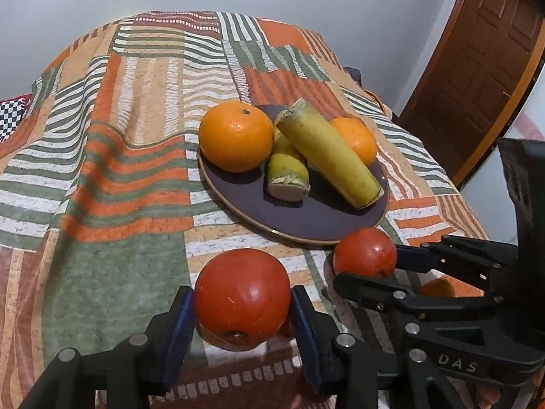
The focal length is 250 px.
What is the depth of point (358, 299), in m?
0.131
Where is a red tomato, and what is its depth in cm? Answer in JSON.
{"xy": [243, 286], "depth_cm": 10.3}
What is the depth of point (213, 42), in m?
0.367
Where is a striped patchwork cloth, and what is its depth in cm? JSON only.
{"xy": [71, 231], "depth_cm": 14.8}
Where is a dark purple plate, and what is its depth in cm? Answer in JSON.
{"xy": [320, 220], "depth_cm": 20.4}
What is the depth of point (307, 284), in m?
0.168
